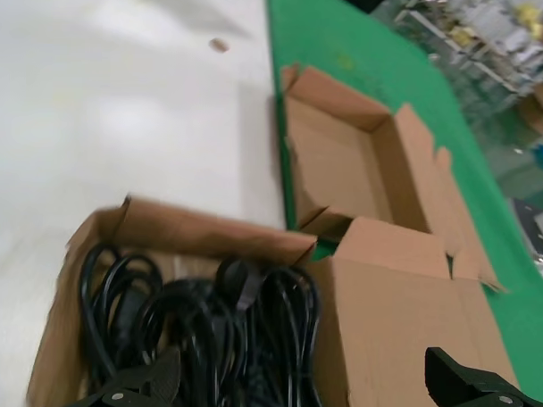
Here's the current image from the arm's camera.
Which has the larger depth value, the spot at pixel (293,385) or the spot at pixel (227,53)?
the spot at pixel (227,53)
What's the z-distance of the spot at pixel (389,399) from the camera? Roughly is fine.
around 29 centimetres
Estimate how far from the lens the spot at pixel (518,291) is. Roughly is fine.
around 59 centimetres
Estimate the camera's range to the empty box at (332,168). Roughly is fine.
around 50 centimetres
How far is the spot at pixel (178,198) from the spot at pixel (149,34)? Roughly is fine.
around 25 centimetres
